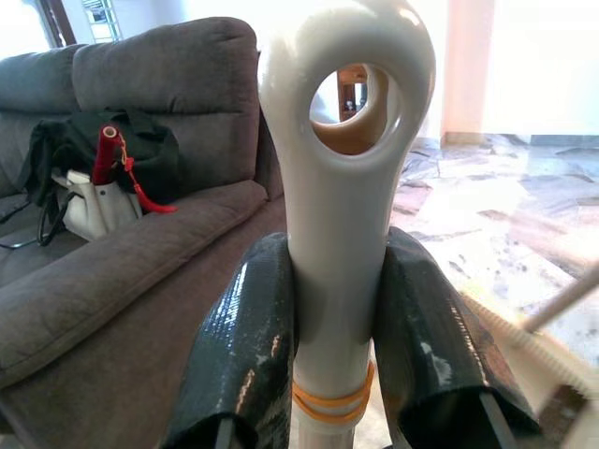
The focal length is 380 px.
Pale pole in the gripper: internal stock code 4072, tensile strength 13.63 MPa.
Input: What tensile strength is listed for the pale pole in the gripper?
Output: The listed tensile strength of the pale pole is 13.63 MPa.
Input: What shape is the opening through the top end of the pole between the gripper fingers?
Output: The opening is round.
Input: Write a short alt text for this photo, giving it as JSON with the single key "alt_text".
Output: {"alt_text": "A dark two-fingered gripper around a pale pole in a living room, with a sofa behind it"}
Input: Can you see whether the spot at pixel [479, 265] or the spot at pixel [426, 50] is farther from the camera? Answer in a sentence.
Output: Of the spot at pixel [479, 265] and the spot at pixel [426, 50], the one sitting further away is the spot at pixel [479, 265].
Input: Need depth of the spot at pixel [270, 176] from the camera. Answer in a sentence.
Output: The depth at the spot at pixel [270, 176] is 100.7 cm.
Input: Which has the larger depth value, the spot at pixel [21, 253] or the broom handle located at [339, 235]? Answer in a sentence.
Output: Between the broom handle located at [339, 235] and the spot at pixel [21, 253], the one that lies farther from the camera is the spot at pixel [21, 253].
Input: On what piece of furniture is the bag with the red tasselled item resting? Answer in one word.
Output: Sofa
